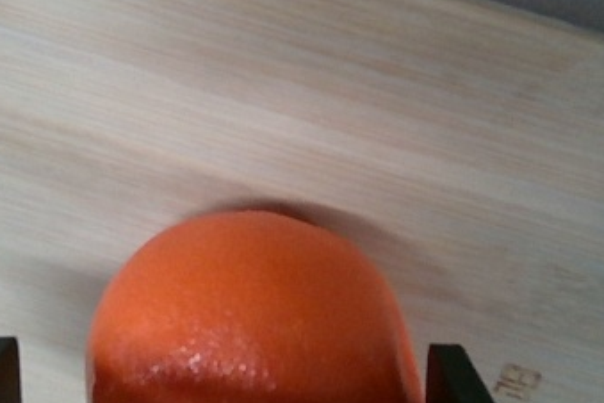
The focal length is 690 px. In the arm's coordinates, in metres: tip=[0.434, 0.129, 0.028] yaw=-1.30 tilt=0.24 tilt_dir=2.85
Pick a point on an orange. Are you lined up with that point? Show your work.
Orange: at (253, 370)
Where the gripper would land: (223, 381)
Gap right in the image ≈ 0.012 m
Gap up in the image ≈ 0.024 m
Image right, in the arm's axes = (cos(yaw), sin(yaw)) = (cos(-1.30), sin(-1.30)) = (0.267, -0.964)
Image up, in the arm's axes = (-sin(yaw), cos(yaw)) = (0.964, 0.267)
Move = gap right * image right + gap up * image up = 0.012 * (0.267, -0.964) + 0.024 * (0.964, 0.267) = (0.026, -0.005) m
Target = tip + move = (0.434, 0.129) + (0.026, -0.005) = (0.460, 0.124) m
Length of the move = sqrt(0.026^2 + (-0.005)^2) = 0.026 m
Lined up (within 0.02 m)? 0.026 >= 0.02, so no
